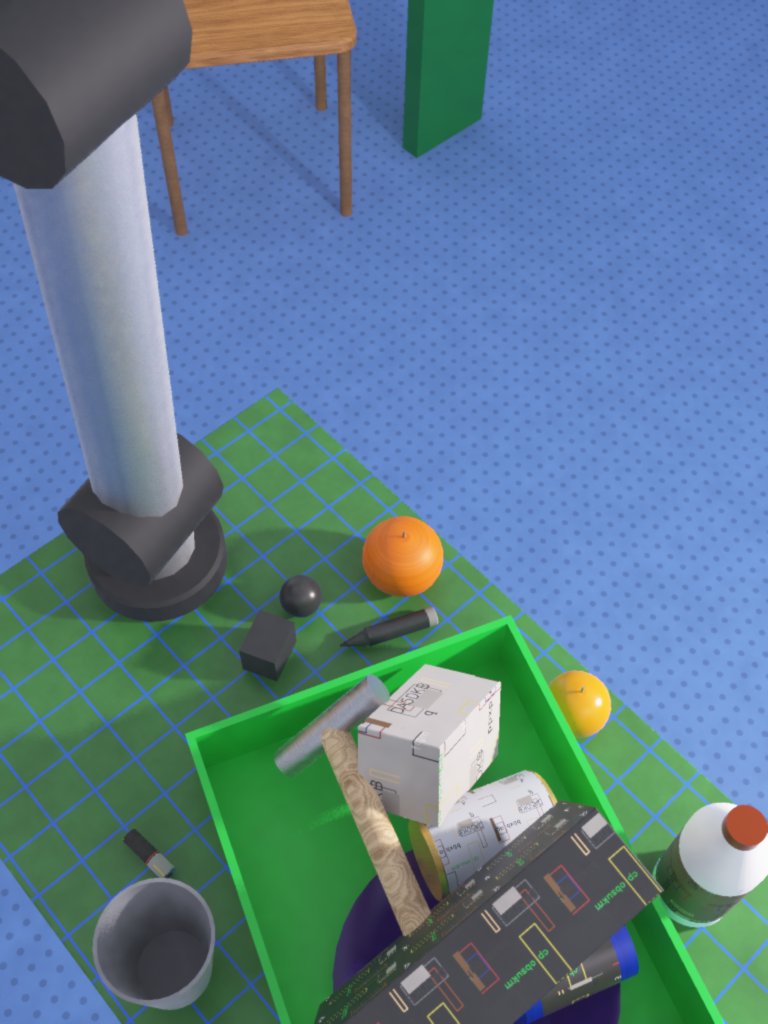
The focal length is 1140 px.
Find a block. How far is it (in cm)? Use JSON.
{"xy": [268, 645], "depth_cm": 103.5}
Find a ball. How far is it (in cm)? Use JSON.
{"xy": [300, 596], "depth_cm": 106.4}
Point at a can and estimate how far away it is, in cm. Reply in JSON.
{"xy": [477, 829], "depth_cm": 88.7}
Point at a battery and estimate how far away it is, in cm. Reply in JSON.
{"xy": [149, 854], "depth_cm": 95.6}
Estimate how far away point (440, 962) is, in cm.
70.1
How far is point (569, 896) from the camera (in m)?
0.71
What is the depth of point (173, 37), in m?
0.62
